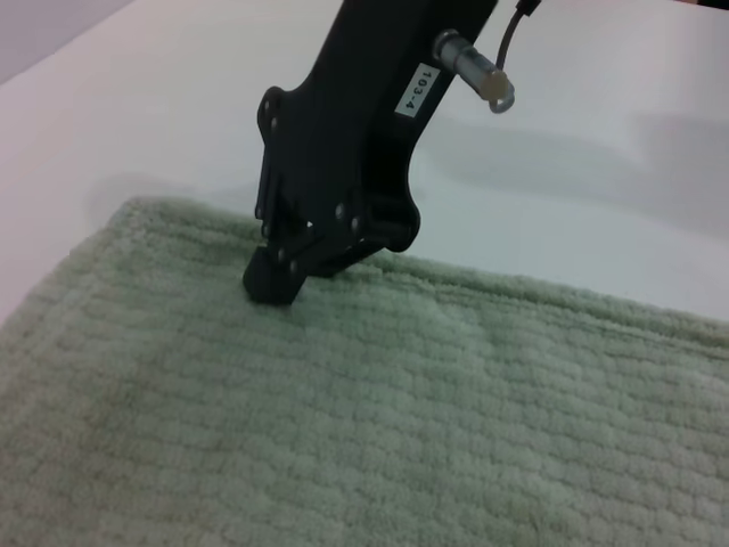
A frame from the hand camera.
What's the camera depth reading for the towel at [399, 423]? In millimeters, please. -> Somewhere near 245 millimeters.
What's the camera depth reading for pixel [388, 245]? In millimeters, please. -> Somewhere near 232 millimeters.
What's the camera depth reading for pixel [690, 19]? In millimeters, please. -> Somewhere near 556 millimeters.
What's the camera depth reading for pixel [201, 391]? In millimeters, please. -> Somewhere near 251 millimeters.
